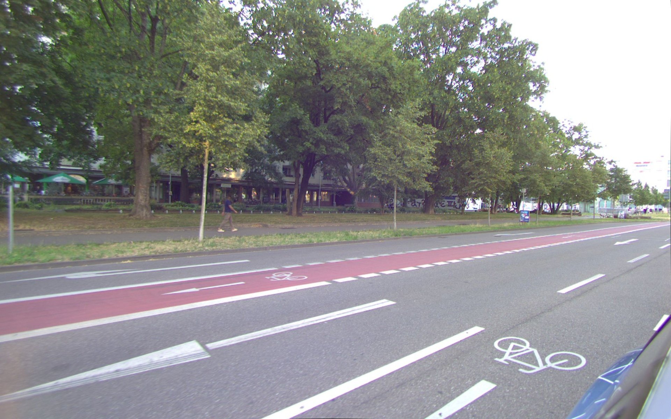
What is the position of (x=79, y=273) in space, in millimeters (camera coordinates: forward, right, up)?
(7324, -5305, -1385)

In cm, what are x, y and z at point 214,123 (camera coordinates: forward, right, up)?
(1084, -363, 246)

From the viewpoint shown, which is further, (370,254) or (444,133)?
(444,133)

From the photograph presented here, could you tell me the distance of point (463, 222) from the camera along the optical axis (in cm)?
2818

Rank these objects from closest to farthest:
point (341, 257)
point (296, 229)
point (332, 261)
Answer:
point (332, 261), point (341, 257), point (296, 229)

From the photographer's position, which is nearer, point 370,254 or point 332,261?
point 332,261

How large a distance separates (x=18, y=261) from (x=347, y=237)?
1029 centimetres

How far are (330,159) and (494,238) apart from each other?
12.8 m

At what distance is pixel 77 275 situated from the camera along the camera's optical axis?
23.5 feet

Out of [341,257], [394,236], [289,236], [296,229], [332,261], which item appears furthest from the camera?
[296,229]

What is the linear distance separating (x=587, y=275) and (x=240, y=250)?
363 inches

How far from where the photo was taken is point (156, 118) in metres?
10.5

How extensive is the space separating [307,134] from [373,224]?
27.2 ft

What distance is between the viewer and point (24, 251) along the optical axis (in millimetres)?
8793

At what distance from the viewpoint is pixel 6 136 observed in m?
10.3

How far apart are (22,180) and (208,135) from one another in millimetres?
33124

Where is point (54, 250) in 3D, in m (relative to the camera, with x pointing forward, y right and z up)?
(9.15, -7.30, -1.15)

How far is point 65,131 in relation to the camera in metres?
15.7

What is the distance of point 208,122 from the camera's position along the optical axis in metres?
10.5

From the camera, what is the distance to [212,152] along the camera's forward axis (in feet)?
41.7

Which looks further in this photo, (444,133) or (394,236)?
(444,133)

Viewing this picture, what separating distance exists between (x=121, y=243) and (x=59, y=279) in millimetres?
4641

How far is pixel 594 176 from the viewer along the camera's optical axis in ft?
140
